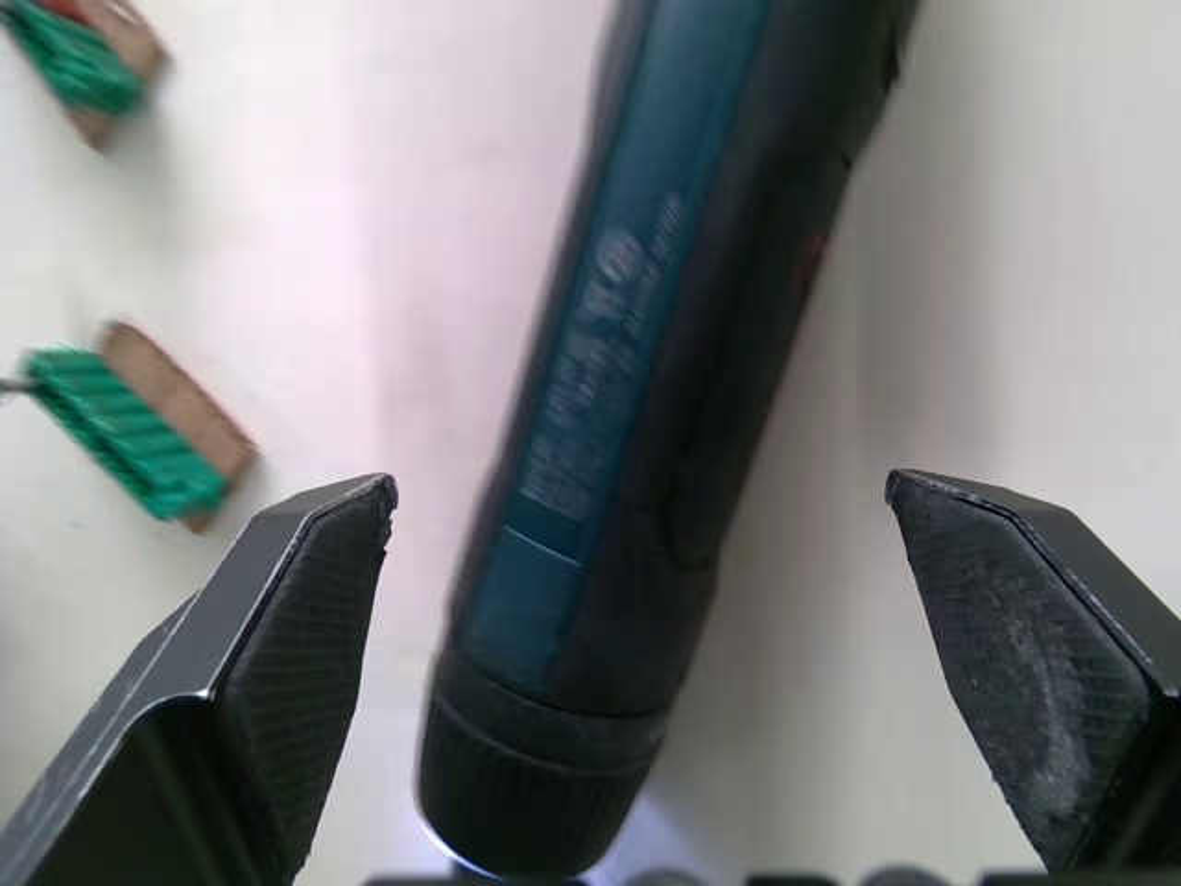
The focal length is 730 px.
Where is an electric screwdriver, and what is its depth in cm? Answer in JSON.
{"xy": [735, 106], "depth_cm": 8.1}
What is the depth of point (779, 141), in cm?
8.2
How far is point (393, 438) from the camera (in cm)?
13.2
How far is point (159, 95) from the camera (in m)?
0.140
